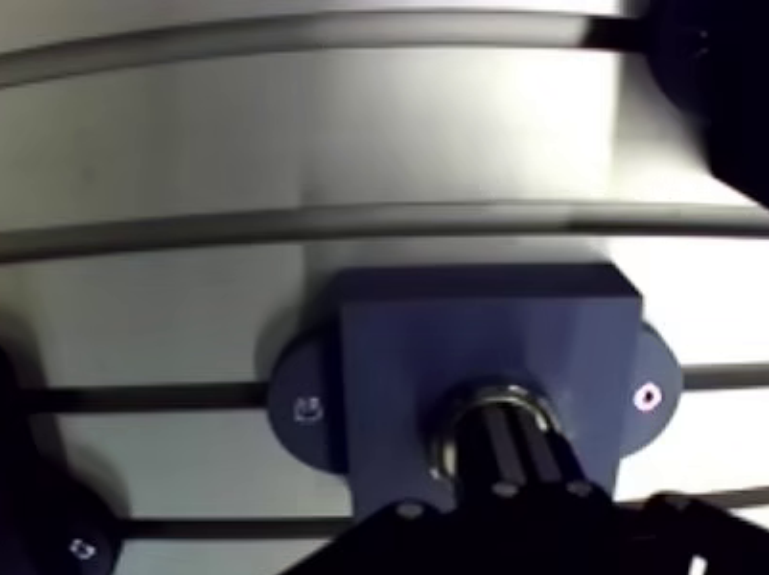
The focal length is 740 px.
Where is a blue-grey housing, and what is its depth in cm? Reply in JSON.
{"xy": [382, 355], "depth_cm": 17.9}
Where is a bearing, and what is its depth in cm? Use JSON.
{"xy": [499, 399], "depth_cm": 17.6}
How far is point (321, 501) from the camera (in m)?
0.230
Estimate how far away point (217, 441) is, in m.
0.219
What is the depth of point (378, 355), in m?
0.179
